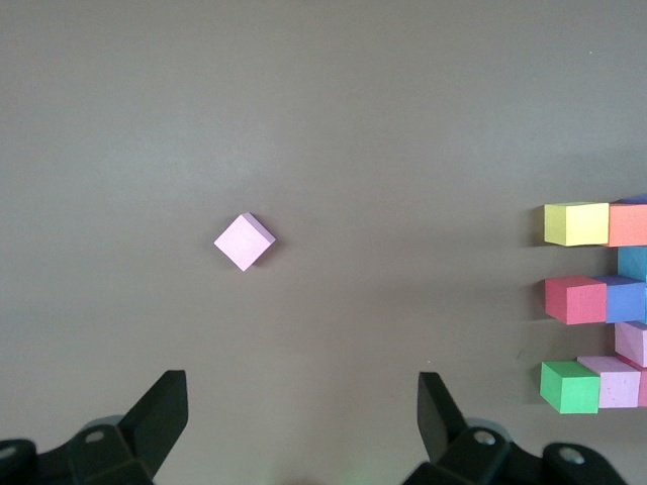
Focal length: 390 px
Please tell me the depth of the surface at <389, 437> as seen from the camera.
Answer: 27.1 in from the camera.
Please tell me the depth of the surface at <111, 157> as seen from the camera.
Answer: 24.5 in from the camera.
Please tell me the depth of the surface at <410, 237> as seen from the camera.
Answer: 25.1 in from the camera.
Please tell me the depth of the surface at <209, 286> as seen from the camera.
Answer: 25.6 in from the camera.
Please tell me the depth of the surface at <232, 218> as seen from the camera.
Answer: 25.0 in from the camera.
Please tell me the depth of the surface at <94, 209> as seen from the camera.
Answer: 24.9 in from the camera.
